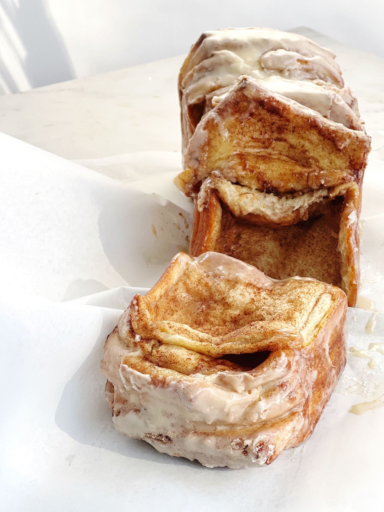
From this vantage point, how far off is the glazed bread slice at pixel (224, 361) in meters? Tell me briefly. Looks like 0.478 meters.
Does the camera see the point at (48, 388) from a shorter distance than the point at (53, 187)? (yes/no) yes
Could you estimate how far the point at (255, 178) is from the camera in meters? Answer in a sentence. It's roughly 0.598 meters from the lens.
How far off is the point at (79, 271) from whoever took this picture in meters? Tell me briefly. Estimated at 0.637 meters.
